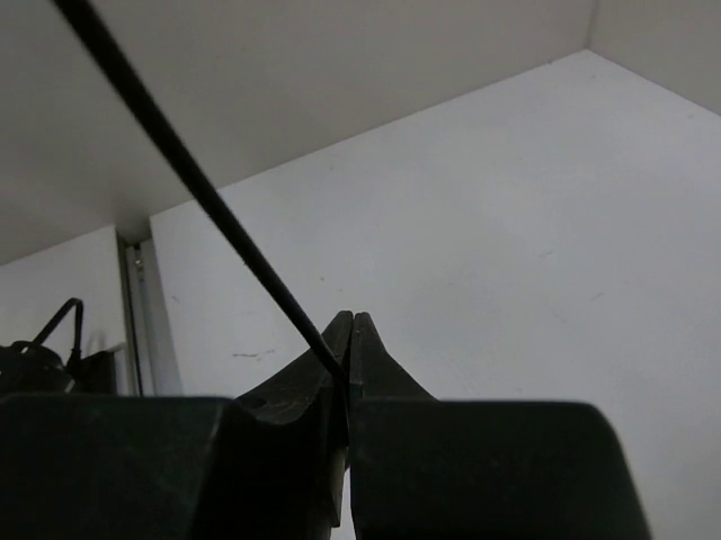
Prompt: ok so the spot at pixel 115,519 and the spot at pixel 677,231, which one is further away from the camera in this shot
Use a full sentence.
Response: Of the spot at pixel 115,519 and the spot at pixel 677,231, the one with the larger depth is the spot at pixel 677,231.

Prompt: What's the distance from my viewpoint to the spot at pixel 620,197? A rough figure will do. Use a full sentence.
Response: The spot at pixel 620,197 is at a depth of 48 centimetres.

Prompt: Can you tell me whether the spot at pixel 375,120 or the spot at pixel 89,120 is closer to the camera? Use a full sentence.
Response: Between the spot at pixel 375,120 and the spot at pixel 89,120, the one closer to the camera is the spot at pixel 89,120.

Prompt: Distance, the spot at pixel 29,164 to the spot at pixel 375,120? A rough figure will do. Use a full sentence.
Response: Measured in 3D, the distance from the spot at pixel 29,164 to the spot at pixel 375,120 is 40 centimetres.

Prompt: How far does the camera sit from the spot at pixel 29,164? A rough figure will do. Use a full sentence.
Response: Relative to the camera, the spot at pixel 29,164 sits at a depth of 45 centimetres.

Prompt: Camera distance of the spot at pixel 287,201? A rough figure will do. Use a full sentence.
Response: Looking through the camera, the spot at pixel 287,201 is about 54 centimetres away.

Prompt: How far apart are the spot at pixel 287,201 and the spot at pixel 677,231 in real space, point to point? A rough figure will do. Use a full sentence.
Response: The direct distance between the spot at pixel 287,201 and the spot at pixel 677,231 works out to 42 centimetres.

